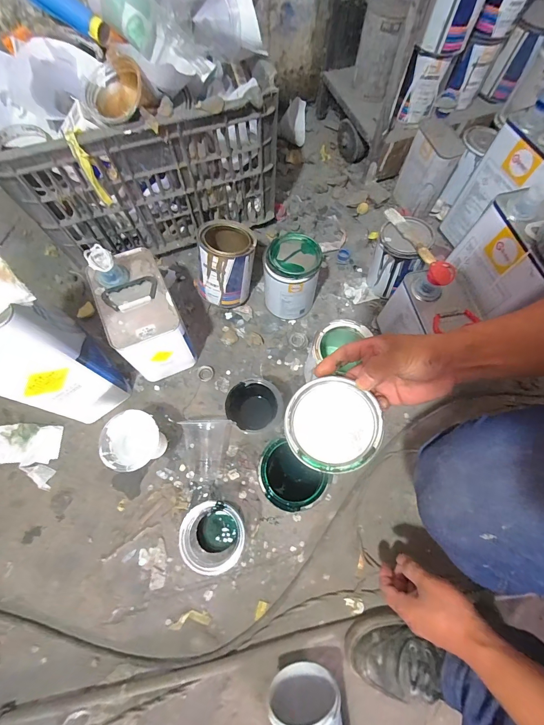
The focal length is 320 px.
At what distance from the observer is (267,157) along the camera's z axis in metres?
0.615

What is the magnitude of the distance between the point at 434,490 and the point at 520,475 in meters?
0.076

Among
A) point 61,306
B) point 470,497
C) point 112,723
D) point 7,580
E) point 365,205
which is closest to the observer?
point 470,497

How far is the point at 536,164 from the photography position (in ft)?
1.734

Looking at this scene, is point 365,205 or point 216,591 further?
point 365,205

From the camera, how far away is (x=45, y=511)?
55.8cm

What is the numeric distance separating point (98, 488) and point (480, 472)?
58.8cm

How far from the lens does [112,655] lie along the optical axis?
0.485 m

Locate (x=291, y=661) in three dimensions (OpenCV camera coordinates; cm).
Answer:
(3.2, 45.7, 47.6)

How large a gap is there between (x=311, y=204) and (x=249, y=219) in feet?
0.619

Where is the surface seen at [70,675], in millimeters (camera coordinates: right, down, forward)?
(-301, 471, 477)

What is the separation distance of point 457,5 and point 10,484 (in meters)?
1.164

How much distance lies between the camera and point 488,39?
0.657 metres

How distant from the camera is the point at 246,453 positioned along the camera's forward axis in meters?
0.581

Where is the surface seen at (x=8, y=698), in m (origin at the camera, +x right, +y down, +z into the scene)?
(-0.386, 0.495, 0.470)

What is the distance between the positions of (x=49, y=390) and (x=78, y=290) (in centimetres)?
35.2

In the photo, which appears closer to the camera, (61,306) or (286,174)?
(61,306)

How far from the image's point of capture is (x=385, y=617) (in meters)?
0.461

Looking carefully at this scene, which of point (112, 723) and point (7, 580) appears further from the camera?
point (7, 580)

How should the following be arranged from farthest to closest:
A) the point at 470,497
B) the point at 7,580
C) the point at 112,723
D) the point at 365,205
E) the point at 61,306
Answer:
the point at 365,205 → the point at 61,306 → the point at 7,580 → the point at 112,723 → the point at 470,497

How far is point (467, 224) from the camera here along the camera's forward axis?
70.3cm

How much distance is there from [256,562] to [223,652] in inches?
5.03

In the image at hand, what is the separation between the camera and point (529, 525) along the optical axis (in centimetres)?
27.3
